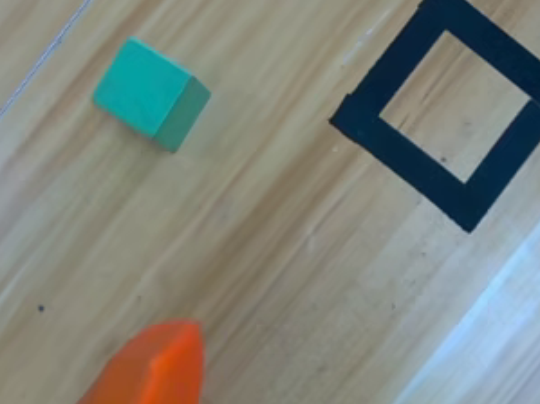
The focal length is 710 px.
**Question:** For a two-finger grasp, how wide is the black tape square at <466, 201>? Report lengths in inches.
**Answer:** Approximately 4.0 in.

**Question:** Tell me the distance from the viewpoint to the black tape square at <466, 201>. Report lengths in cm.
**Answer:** 40.5 cm, roughly.

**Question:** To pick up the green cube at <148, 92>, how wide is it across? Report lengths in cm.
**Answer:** Looks like 5.1 cm.

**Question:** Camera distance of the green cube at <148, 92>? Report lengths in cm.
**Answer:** Roughly 37.0 cm.

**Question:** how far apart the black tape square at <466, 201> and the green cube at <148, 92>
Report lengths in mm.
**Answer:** That's roughly 182 mm.

